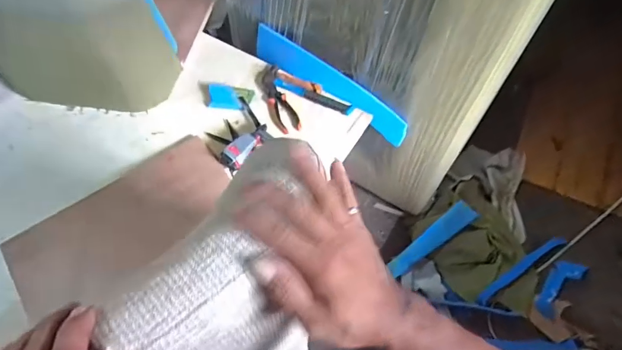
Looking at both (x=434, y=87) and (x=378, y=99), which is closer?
(x=434, y=87)

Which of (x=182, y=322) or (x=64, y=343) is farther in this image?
(x=182, y=322)

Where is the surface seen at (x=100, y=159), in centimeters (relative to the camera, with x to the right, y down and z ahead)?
(-53.0, -4.0, 100.4)

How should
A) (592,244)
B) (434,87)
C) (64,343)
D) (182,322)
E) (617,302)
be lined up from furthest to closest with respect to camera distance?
(592,244) > (617,302) > (434,87) > (182,322) > (64,343)

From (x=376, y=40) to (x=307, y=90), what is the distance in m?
0.242

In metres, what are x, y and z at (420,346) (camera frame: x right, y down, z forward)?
(0.085, 0.134, 0.311)

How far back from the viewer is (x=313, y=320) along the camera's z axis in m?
0.302

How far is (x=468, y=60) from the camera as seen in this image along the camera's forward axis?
855 millimetres

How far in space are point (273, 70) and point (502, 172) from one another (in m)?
0.974

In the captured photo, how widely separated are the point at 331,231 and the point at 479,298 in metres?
1.220

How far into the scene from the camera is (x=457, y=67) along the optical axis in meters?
0.885

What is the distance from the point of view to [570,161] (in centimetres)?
168.8

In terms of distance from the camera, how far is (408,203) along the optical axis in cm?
141.3

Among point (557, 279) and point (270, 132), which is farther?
point (557, 279)

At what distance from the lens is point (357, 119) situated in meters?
1.076

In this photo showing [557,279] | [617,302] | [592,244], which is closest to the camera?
[617,302]

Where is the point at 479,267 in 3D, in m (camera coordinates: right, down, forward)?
(0.586, 0.320, 1.386)

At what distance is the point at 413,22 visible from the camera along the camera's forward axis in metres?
0.866

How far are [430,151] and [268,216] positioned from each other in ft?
3.068

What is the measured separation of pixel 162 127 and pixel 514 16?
85.0cm

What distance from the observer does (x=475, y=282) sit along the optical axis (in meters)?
1.381

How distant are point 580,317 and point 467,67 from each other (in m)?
1.055

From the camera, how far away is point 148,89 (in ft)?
3.424
